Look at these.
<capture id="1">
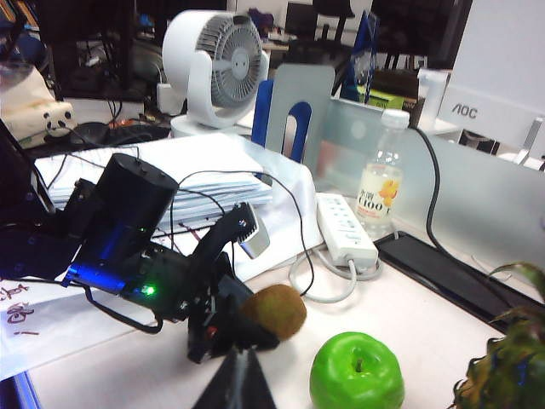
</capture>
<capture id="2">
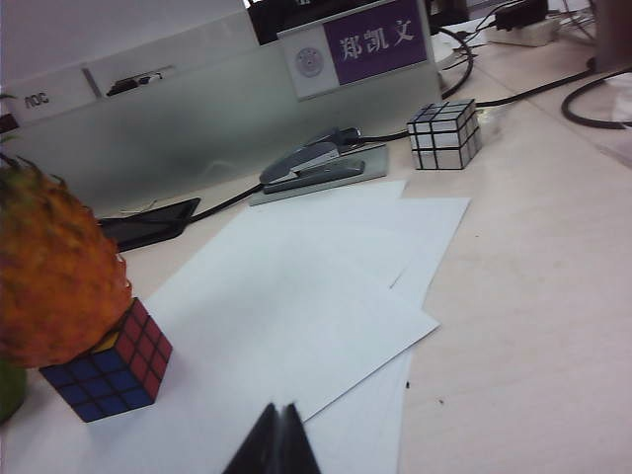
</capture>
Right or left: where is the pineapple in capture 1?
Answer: Right
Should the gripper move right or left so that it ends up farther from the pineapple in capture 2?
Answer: Right
